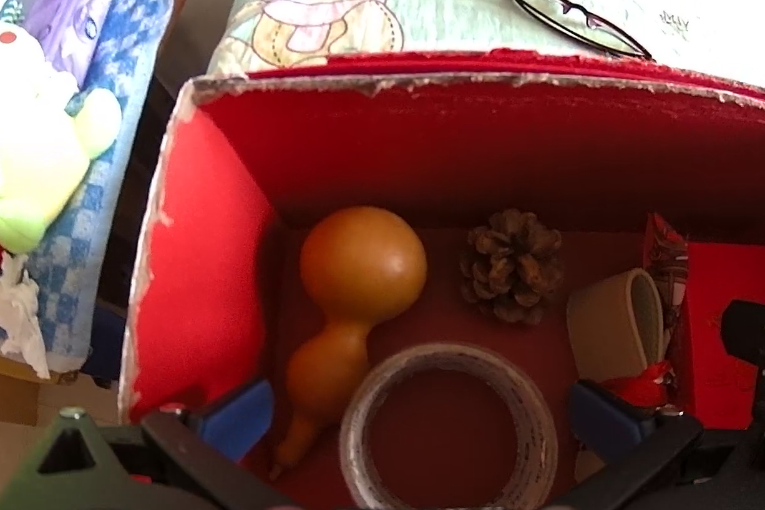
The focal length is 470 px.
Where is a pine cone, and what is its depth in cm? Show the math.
Location: (512, 264)
Edges: (496, 317), (528, 212)
Size in the image = √((528 − 496)² + (317 − 212)²) = 110 px
True size ≈ 4.8 cm
Depth = focal length × true size ÷ size in the image = 470 × 4.8 ÷ 110 = 20.5 cm
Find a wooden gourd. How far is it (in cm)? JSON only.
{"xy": [364, 267], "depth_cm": 18.7}
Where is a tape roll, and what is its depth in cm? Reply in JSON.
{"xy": [509, 388], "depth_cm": 18.0}
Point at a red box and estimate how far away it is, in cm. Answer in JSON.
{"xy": [717, 382], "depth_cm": 17.0}
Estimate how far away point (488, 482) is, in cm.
19.8
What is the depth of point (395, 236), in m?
0.20
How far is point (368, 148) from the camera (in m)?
0.16
